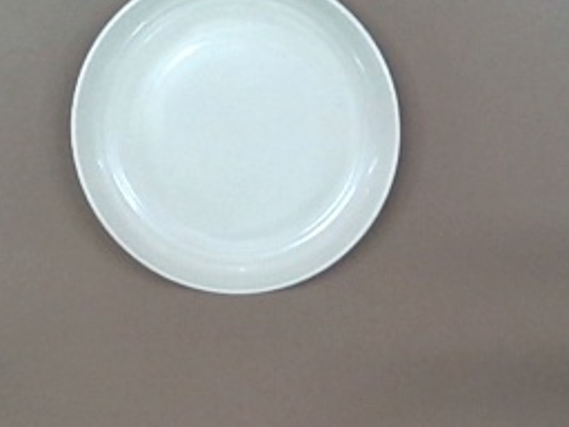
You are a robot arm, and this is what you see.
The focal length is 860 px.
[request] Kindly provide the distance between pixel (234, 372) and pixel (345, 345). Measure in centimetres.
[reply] It's about 7.7 cm.
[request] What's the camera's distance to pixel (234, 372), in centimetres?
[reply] 57.7 cm or so.
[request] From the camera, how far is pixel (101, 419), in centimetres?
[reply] I'd estimate 58.4 cm.
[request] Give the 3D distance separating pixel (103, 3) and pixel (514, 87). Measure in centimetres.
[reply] Around 25.9 cm.
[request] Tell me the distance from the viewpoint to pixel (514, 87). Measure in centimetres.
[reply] About 54.2 cm.
